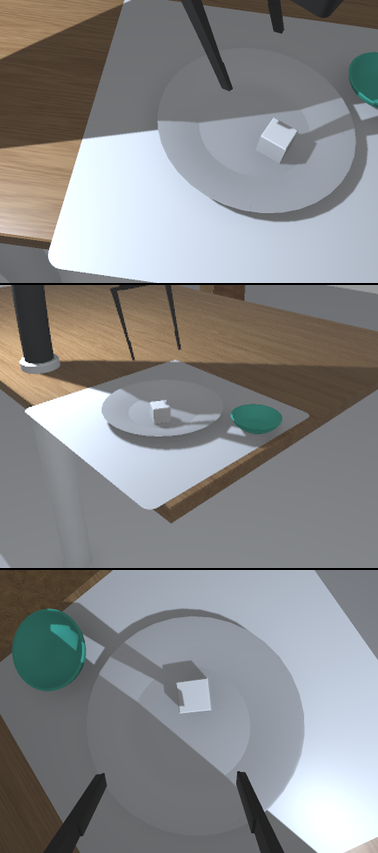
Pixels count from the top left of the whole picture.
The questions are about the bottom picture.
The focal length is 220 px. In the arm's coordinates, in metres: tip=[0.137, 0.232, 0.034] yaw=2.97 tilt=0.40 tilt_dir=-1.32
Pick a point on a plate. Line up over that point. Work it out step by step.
Plate: at (197, 747)
Where the gripper would land: (193, 746)
Offset right in the picture ≈ 0.003 m
Offset up in the picture ≈ -0.002 m
Picture right, in the arm's axes = (cos(yaw), sin(yaw)) = (cos(2.97), sin(2.97)) = (-0.985, 0.171)
Picture up, in the arm's axes = (-sin(yaw), cos(yaw)) = (-0.171, -0.985)
Move = offset right × picture right + offset up × picture up = 0.003 × (-0.985, 0.171) + (-0.002) × (-0.171, -0.985) = (-0.003, 0.002) m
New position = tip + move = (0.137, 0.232) + (-0.003, 0.002) = (0.134, 0.234) m
Length of the move = √((-0.003)² + 0.002²) = 0.004 m
Lined up to begin with (within 0.02 m)? 0.004 < 0.02, so yes
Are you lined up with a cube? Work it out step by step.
Cube: at (194, 695)
Where the gripper would land: (193, 746)
Offset right in the picture ≈ 0.005 m
Offset up in the picture ≈ 0.055 m
Picture right, in the arm's axes = (cos(yaw), sin(yaw)) = (cos(2.97), sin(2.97)) = (-0.985, 0.171)
Picture up, in the arm's axes = (-sin(yaw), cos(yaw)) = (-0.171, -0.985)
Move = offset right × picture right + offset up × picture up = 0.005 × (-0.985, 0.171) + 0.055 × (-0.171, -0.985) = (-0.014, -0.053) m
New position = tip + move = (0.137, 0.232) + (-0.014, -0.053) = (0.123, 0.179) m
Length of the move = √((-0.014)² + (-0.053)²) = 0.055 m
Lined up (within 0.02 m)? 0.055 ≥ 0.02, so no
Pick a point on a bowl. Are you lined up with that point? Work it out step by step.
Bowl: at (49, 650)
Where the gripper would land: (193, 746)
Offset right in the picture ≈ -0.178 m
Offset up in the picture ≈ 0.113 m
Picture right, in the arm's axes = (cos(yaw), sin(yaw)) = (cos(2.97), sin(2.97)) = (-0.985, 0.171)
Picture up, in the arm's axes = (-sin(yaw), cos(yaw)) = (-0.171, -0.985)
Move = offset right × picture right + offset up × picture up = -0.178 × (-0.985, 0.171) + 0.113 × (-0.171, -0.985) = (0.156, -0.142) m
New position = tip + move = (0.137, 0.232) + (0.156, -0.142) = (0.293, 0.090) m
Length of the move = √(0.156² + (-0.142)²) = 0.211 m
Lined up (within 0.02 m)? 0.211 ≥ 0.02, so no
